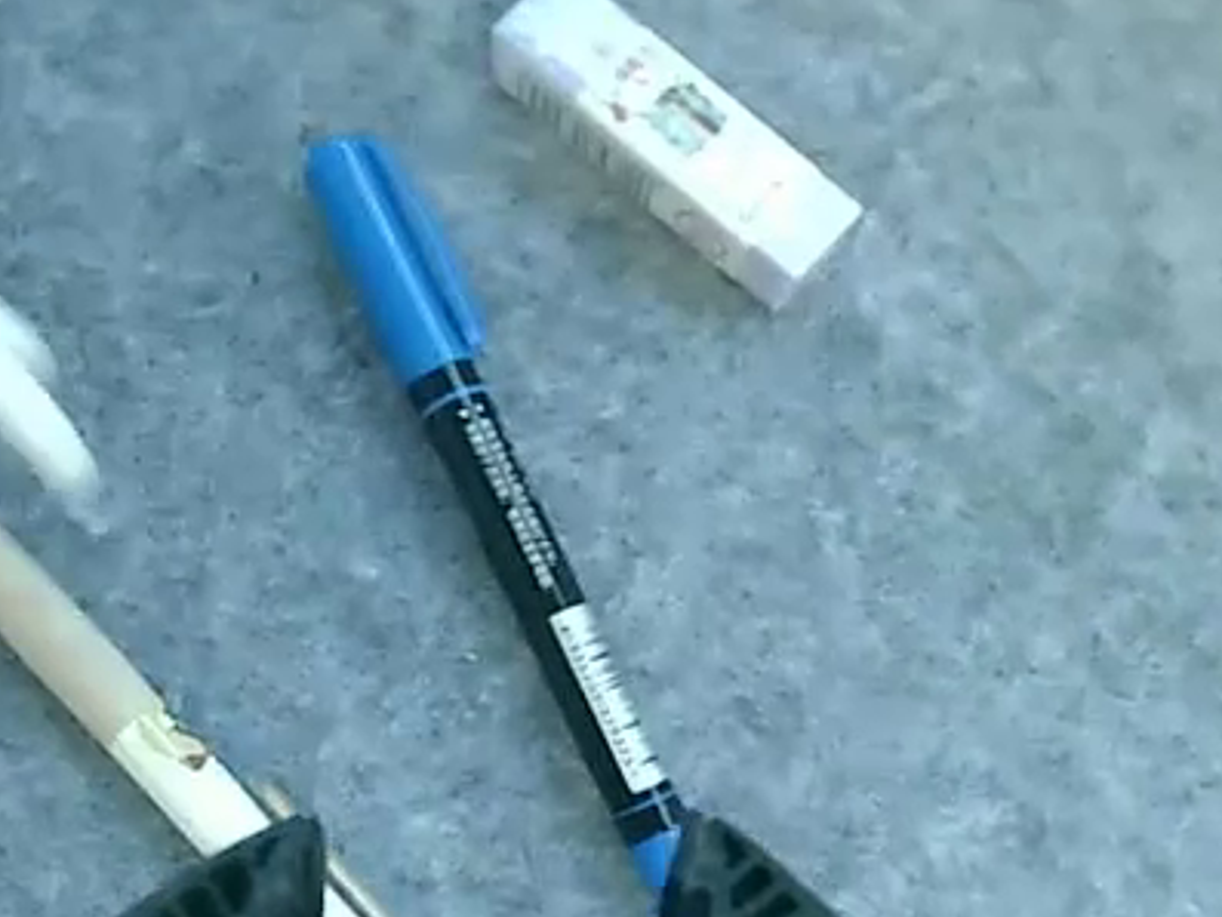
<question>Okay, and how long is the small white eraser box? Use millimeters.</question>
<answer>59</answer>
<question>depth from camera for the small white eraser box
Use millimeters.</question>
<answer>204</answer>
